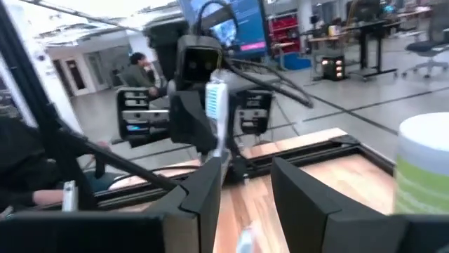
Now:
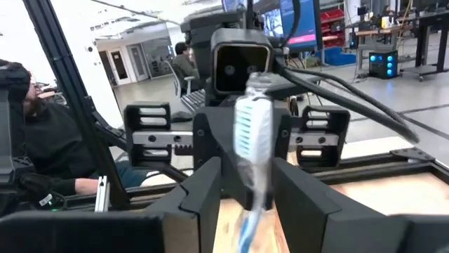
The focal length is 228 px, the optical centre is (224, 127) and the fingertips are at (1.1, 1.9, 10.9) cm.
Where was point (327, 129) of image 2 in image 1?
[260, 106]
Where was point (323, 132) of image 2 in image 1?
[257, 108]
